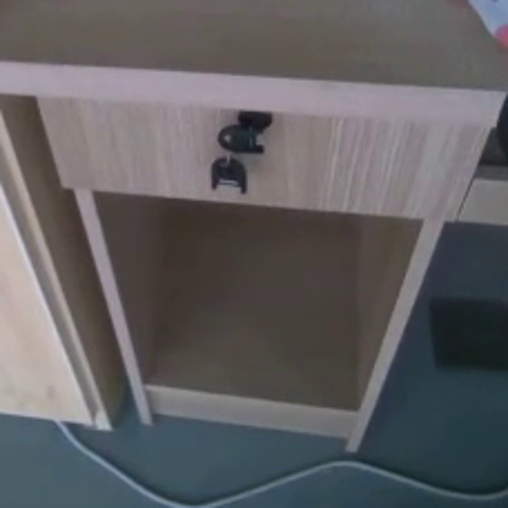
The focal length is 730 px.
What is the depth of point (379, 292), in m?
0.77
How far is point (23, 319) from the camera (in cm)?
70.3
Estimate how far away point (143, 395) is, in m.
0.89
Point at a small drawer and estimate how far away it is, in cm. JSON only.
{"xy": [386, 168], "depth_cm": 49.4}
